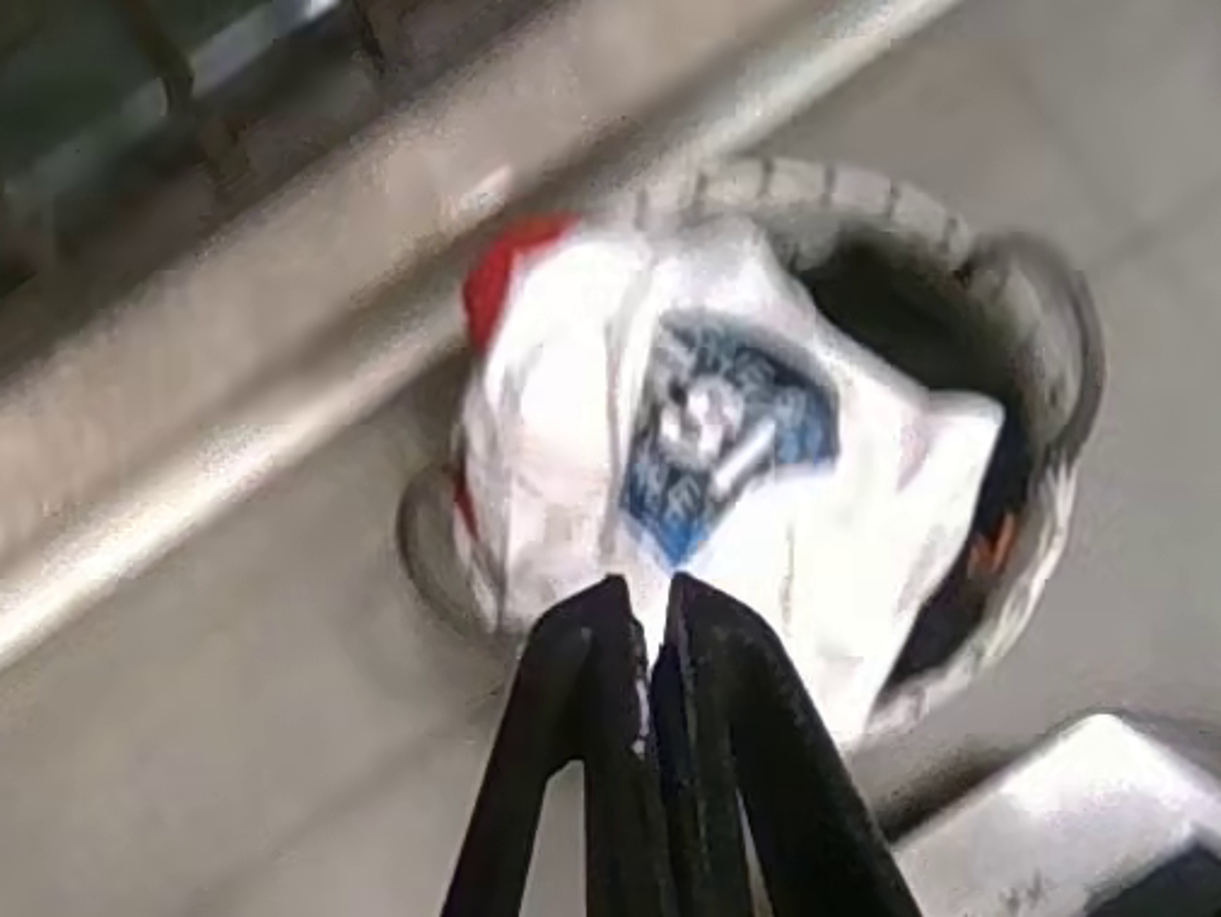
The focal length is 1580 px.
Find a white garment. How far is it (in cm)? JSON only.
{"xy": [703, 442], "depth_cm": 88.0}
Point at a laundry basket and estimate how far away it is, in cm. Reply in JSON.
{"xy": [821, 201], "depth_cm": 102.5}
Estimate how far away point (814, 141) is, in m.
1.28
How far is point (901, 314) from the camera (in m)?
1.00
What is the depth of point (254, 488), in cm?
130.7
